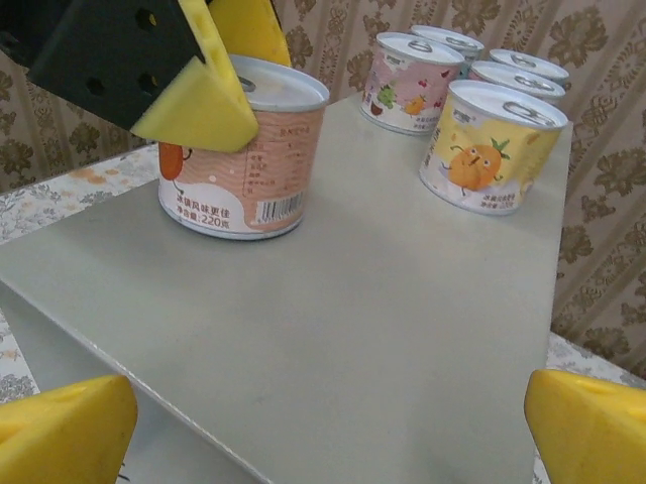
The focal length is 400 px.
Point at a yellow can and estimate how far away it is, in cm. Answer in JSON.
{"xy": [497, 133], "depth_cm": 22.5}
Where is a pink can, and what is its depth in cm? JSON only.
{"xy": [414, 71], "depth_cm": 30.5}
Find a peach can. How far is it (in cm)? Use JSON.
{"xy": [247, 194], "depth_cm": 16.6}
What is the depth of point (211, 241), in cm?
18.3
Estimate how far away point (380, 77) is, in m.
0.321
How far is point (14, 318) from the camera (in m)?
0.160
